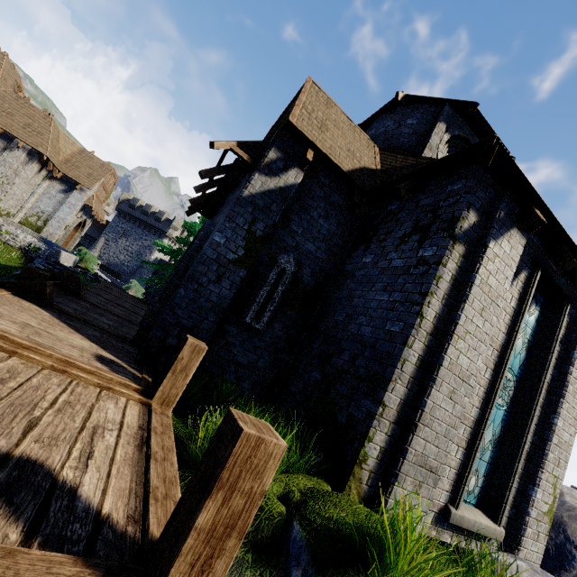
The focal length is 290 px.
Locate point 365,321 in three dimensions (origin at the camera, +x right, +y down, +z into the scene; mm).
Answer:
(1471, 628, 5504)

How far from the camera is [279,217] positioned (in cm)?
679

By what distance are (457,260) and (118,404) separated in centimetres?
559

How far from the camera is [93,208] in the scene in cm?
2531

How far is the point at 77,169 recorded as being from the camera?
24.9m

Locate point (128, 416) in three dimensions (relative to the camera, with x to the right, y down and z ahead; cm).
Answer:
(-200, 160, 360)

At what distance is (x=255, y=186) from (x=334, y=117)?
4.16m

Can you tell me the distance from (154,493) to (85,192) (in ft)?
97.1

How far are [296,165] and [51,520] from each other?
6741mm

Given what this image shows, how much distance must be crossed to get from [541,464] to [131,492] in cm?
750

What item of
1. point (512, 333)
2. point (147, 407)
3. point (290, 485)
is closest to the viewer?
point (290, 485)

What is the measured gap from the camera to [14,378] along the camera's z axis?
123 inches

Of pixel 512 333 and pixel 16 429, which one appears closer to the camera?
pixel 16 429

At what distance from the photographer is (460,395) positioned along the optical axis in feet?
15.4

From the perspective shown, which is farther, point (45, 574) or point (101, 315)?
point (101, 315)

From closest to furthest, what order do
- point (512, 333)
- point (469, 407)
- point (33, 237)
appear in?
point (469, 407) < point (512, 333) < point (33, 237)

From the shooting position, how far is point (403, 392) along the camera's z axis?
14.5 feet

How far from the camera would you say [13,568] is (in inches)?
54.8

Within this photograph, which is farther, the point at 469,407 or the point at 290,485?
the point at 469,407

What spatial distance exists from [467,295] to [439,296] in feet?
1.55

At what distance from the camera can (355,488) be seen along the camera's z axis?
160 inches

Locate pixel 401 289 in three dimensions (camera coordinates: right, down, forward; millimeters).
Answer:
(2025, 24, 5164)

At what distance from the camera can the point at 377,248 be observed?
21.3 ft
